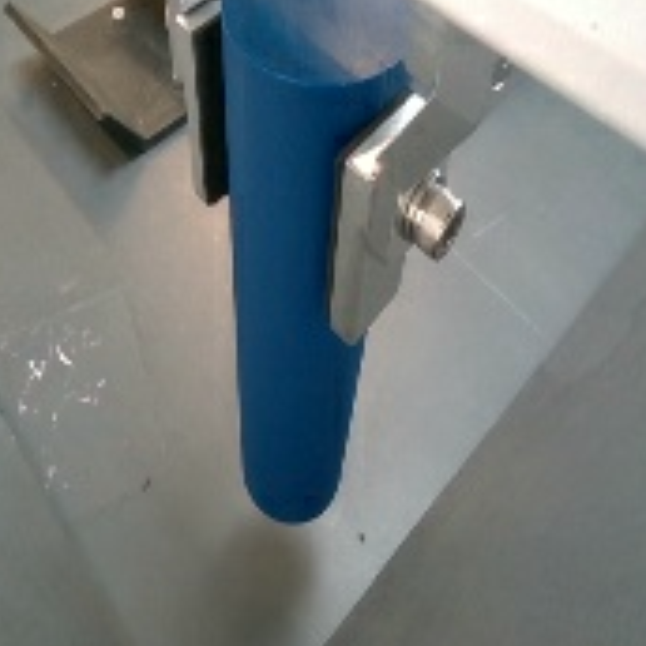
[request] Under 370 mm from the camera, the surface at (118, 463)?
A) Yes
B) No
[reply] A
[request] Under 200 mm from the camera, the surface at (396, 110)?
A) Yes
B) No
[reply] A
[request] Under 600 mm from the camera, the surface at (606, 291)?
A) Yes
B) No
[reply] A
